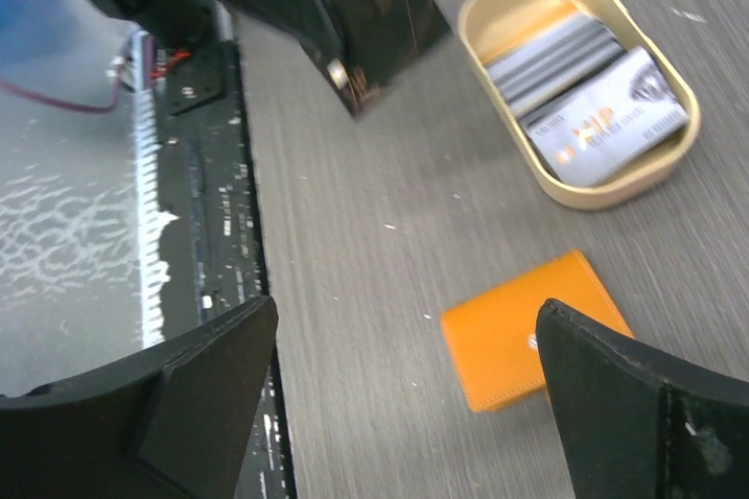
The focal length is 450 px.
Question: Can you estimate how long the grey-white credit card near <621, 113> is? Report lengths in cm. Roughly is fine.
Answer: about 9 cm

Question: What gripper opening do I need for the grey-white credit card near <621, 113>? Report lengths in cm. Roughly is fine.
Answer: about 6 cm

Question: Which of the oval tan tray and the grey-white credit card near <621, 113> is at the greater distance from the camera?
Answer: the oval tan tray

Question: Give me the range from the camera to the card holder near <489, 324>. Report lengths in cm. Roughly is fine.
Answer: about 29 cm

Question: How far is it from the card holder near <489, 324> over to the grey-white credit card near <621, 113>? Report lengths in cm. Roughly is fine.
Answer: about 16 cm

